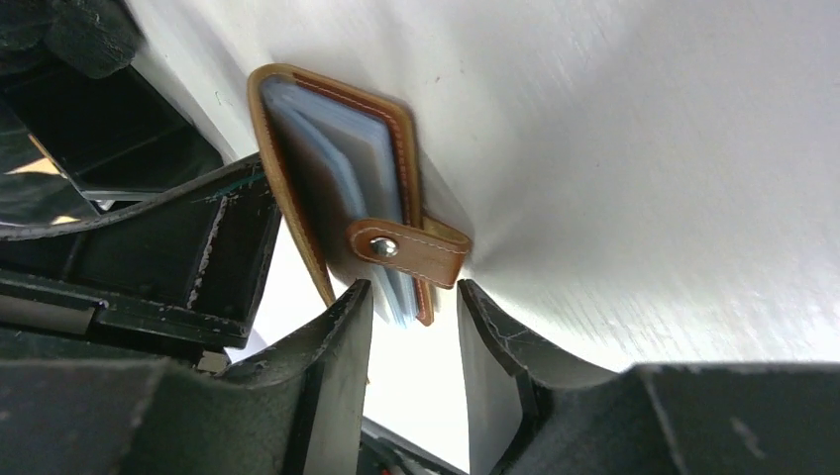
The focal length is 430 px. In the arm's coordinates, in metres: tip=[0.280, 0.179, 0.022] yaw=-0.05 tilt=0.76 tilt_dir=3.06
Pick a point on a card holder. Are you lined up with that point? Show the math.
Card holder: at (337, 143)
Going straight down, the gripper lands at: (419, 281)
Offset right in the image ≈ -0.037 m
Offset up in the image ≈ 0.039 m
Image right, in the arm's axes = (cos(yaw), sin(yaw)) = (cos(-0.05), sin(-0.05)) = (0.999, -0.050)
Image up, in the arm's axes = (-sin(yaw), cos(yaw)) = (0.050, 0.999)
Move = offset right × image right + offset up × image up = -0.037 × (0.999, -0.050) + 0.039 × (0.050, 0.999) = (-0.035, 0.041) m
Target = tip + move = (0.280, 0.179) + (-0.035, 0.041) = (0.245, 0.220) m
Distance to move = √((-0.035)² + 0.041²) = 0.054 m
Lined up (within 0.02 m)? 0.054 ≥ 0.02, so no
